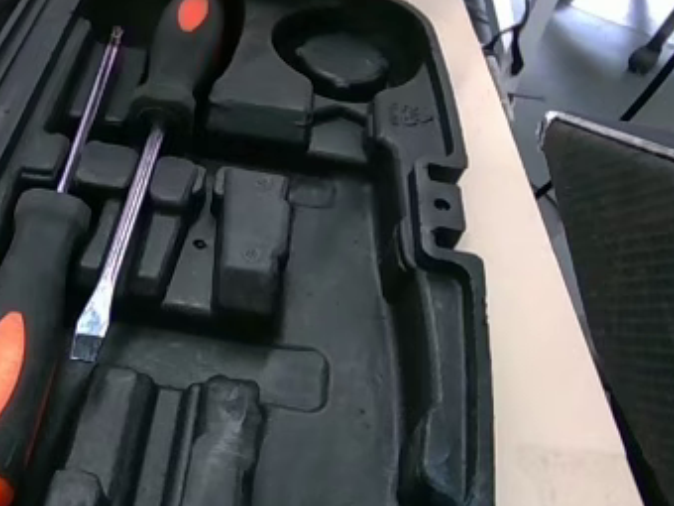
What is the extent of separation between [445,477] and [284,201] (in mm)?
92

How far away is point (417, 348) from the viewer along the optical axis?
21.9cm

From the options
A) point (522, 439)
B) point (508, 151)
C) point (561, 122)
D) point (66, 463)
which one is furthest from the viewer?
point (508, 151)

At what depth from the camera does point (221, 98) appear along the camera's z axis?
254 mm

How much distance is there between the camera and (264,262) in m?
0.22

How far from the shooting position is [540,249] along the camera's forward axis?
31.9cm

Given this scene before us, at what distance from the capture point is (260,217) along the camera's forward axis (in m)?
0.23

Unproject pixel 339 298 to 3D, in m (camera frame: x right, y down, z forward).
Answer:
(0.000, 0.013, 0.240)

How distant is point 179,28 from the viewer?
0.27m

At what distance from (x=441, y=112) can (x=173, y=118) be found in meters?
0.09

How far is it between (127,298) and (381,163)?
9.8 centimetres

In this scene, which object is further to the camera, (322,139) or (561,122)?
(322,139)

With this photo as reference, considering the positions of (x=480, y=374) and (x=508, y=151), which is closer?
(x=480, y=374)

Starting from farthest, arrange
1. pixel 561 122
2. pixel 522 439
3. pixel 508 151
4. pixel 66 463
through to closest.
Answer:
1. pixel 508 151
2. pixel 522 439
3. pixel 66 463
4. pixel 561 122

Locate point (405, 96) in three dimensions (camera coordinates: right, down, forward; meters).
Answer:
(0.023, -0.055, 0.276)

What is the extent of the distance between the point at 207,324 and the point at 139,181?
4.7 cm

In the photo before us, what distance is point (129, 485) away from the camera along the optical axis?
0.19 metres

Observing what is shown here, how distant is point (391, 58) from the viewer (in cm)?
30.4

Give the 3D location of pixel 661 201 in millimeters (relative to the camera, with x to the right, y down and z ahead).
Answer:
(31, -5, 80)

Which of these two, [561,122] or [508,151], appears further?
[508,151]

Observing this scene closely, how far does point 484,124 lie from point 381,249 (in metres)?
0.14

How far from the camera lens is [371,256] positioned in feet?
0.82

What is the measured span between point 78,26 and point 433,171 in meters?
0.14
